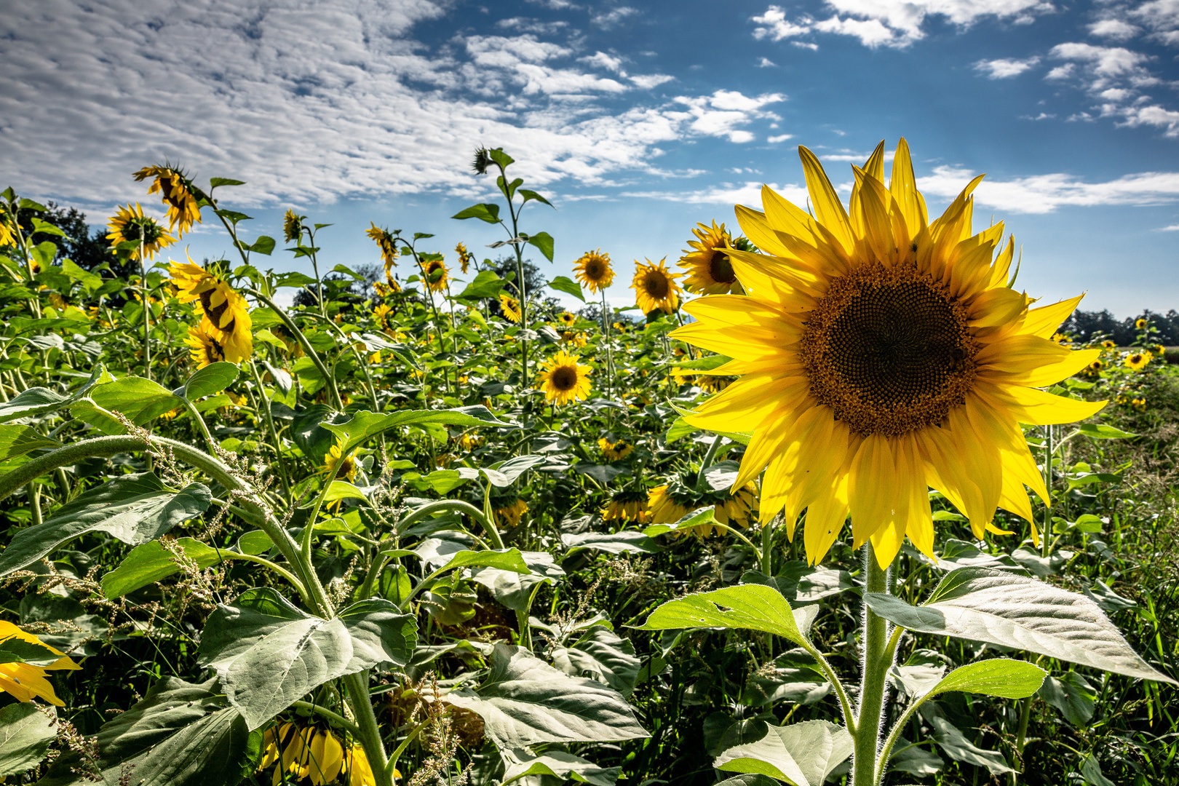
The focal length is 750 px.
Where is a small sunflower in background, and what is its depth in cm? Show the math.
Position in the image: (216, 308)
Edge pixels: (182, 263), (250, 354)
Apparent size = √((250 - 182)² + (354 - 263)²) = 114 px
Real size ≈ 15.1 cm
Distance from the camera = focal length · real size / apparent size = 750 · 15.1 / 114 = 99.3 cm
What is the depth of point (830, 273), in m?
0.559
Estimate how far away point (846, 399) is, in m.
0.568
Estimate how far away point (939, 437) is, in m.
0.552
